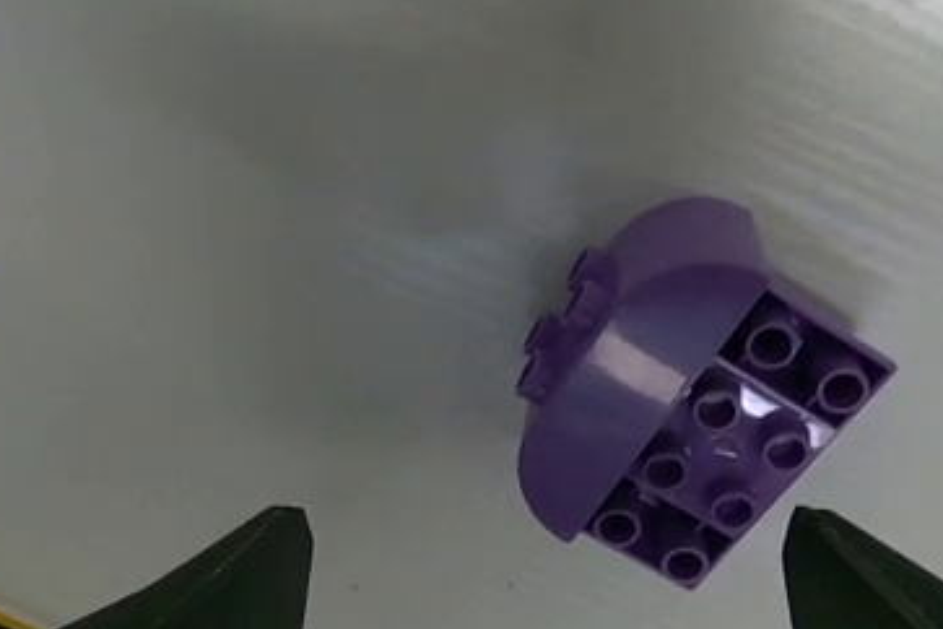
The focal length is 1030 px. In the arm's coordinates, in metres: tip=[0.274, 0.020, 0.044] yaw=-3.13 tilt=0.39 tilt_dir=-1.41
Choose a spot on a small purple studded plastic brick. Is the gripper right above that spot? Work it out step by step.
Small purple studded plastic brick: pixel (687, 383)
Where the gripper would land: (557, 420)
Offset right in the picture ≈ 0.022 m
Offset up in the picture ≈ 0.008 m
Picture right, in the arm's axes = (cos(yaw), sin(yaw)) = (cos(-3.13), sin(-3.13)) = (-1.000, -0.012)
Picture up, in the arm's axes = (-sin(yaw), cos(yaw)) = (0.012, -1.000)
Move = offset right · picture right + offset up · picture up = 0.022 · (-1.000, -0.012) + 0.008 · (0.012, -1.000) = (-0.022, -0.008) m
New position = tip + move = (0.274, 0.020) + (-0.022, -0.008) = (0.252, 0.012) m
Distance to move = √((-0.022)² + (-0.008)²) = 0.023 m
Lined up (within 0.02 m)? 0.023 ≥ 0.02, so no
